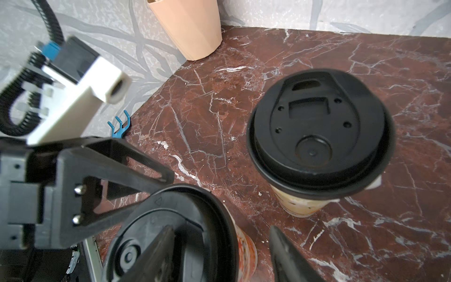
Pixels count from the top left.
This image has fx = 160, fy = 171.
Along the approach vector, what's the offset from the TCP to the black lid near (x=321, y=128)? 2.8 centimetres
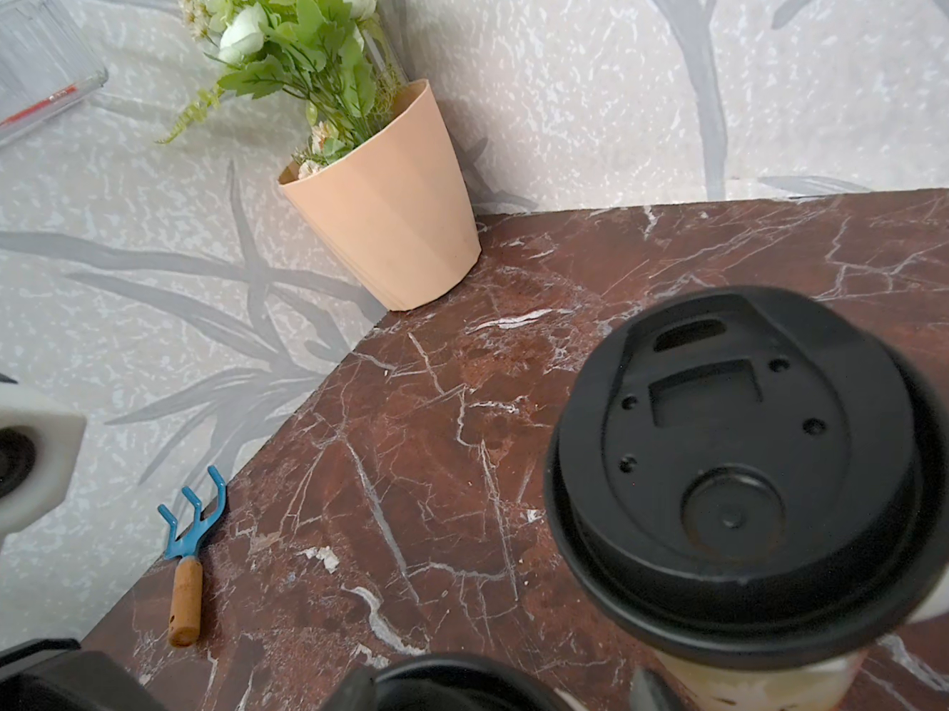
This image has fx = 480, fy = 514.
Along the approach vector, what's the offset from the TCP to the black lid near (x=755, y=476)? 2.1 centimetres
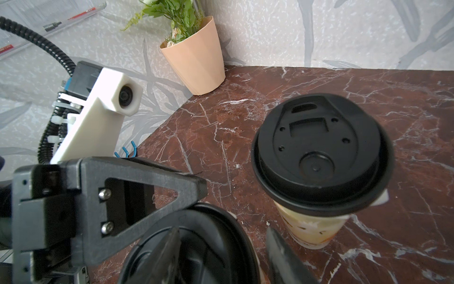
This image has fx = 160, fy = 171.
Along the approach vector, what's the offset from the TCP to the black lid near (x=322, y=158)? 2.4 centimetres
